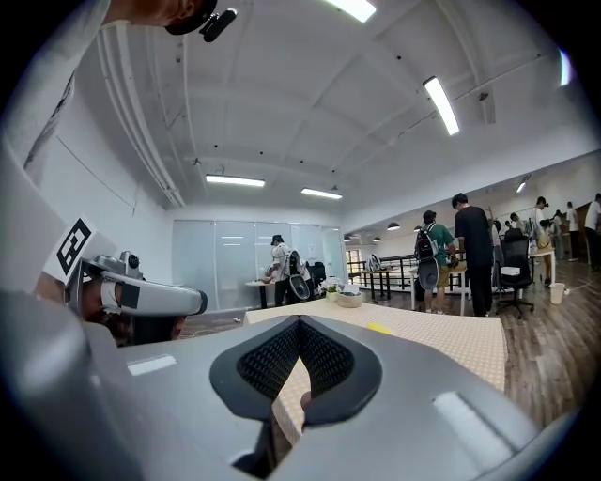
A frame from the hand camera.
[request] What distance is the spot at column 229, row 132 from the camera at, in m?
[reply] approximately 2.23 m
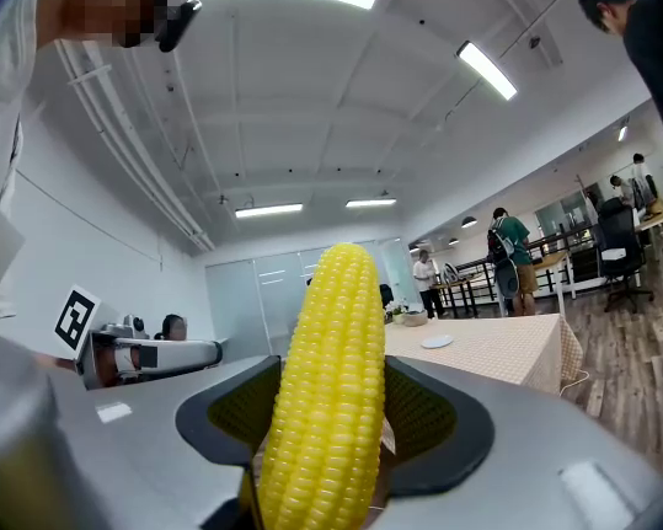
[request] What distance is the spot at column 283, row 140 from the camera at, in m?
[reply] approximately 2.68 m
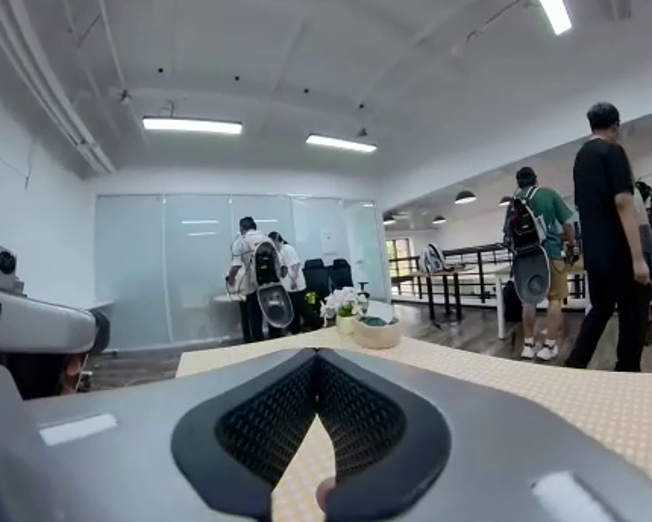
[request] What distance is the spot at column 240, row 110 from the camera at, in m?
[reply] approximately 2.92 m
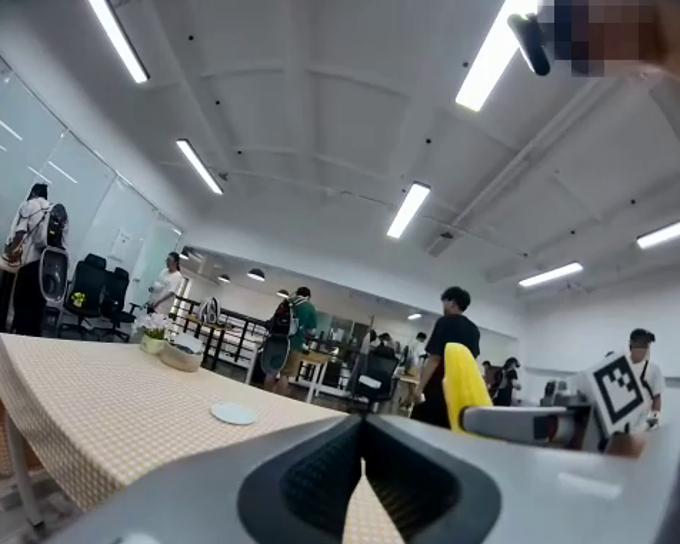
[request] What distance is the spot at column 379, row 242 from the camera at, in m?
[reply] approximately 4.44 m
